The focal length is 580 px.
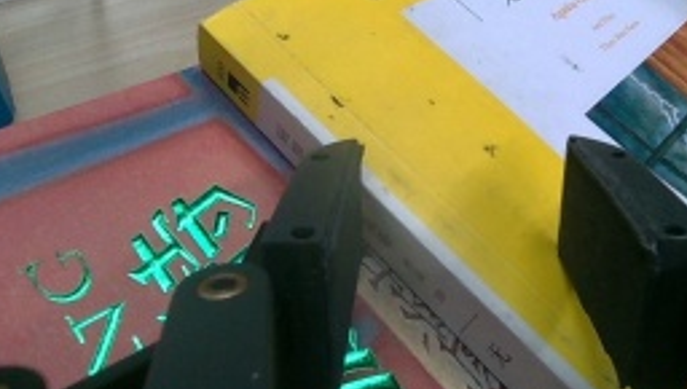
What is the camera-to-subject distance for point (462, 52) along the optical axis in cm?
13.0

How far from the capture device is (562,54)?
5.36 inches

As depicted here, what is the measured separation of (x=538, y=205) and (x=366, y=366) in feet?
0.14

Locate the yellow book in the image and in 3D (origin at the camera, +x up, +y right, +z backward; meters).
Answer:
[484, 97], at (0.021, 0.031, -0.124)

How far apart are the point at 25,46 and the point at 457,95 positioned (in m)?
0.15

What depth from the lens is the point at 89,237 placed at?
0.11 m

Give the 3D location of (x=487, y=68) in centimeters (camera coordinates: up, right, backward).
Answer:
(2.9, 3.3, -12.9)

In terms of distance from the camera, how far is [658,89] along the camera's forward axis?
0.14m

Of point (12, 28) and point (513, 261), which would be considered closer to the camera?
point (513, 261)

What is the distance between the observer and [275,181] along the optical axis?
11.5 cm

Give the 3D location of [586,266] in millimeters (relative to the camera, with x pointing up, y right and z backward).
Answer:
(-10, 35, -81)

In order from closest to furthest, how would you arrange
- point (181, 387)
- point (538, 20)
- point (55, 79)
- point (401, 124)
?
point (181, 387)
point (401, 124)
point (538, 20)
point (55, 79)

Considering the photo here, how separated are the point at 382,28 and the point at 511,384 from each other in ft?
0.26

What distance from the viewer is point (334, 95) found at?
4.60 inches

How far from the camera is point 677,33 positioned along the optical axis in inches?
5.85

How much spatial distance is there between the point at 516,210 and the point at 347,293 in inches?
1.49

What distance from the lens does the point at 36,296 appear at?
0.327 ft

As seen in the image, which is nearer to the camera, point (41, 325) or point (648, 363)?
point (648, 363)
